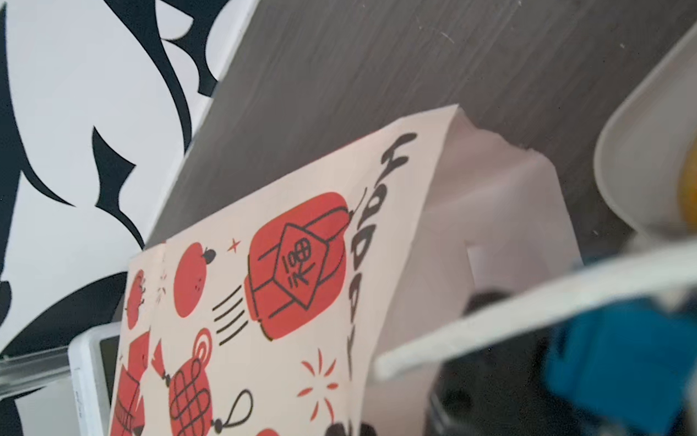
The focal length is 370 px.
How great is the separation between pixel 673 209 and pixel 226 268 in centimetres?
22.8

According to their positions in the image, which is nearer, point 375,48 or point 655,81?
point 655,81

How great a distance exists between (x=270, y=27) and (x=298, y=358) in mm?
302

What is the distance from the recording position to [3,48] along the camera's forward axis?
0.949 ft

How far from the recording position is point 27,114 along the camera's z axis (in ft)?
1.065

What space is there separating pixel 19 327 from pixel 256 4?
467 millimetres

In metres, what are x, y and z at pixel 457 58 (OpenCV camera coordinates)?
(0.072, -0.098, 0.250)

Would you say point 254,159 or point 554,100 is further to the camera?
point 254,159

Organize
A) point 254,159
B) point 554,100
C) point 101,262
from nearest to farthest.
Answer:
point 554,100 < point 254,159 < point 101,262

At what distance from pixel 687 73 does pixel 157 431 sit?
32.1 centimetres

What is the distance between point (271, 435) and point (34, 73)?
348 millimetres

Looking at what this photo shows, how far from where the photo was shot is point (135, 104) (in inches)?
14.89

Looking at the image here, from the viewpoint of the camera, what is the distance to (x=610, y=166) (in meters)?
0.198

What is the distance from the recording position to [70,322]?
506 millimetres

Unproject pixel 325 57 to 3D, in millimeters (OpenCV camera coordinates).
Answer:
(-19, -123, 310)

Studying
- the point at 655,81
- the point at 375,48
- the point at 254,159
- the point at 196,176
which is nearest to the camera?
the point at 655,81

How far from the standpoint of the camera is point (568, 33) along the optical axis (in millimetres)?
216

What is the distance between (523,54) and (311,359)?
0.208 metres

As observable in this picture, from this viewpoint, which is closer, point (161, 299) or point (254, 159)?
point (161, 299)

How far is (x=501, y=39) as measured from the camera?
0.235 m

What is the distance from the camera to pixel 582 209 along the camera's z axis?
208 mm

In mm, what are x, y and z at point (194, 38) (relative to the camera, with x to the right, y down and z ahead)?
(-152, -165, 373)

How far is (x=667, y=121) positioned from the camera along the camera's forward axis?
18.8cm
